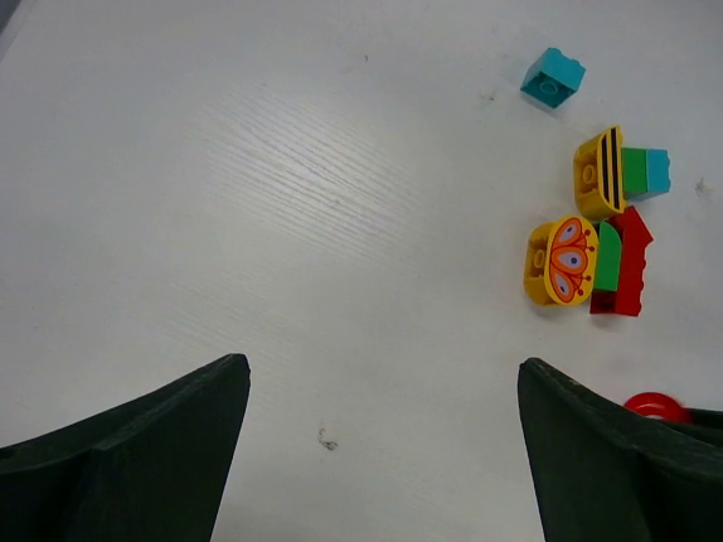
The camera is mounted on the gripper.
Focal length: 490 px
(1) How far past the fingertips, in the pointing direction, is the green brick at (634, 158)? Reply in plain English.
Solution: 226 mm in the pointing direction.
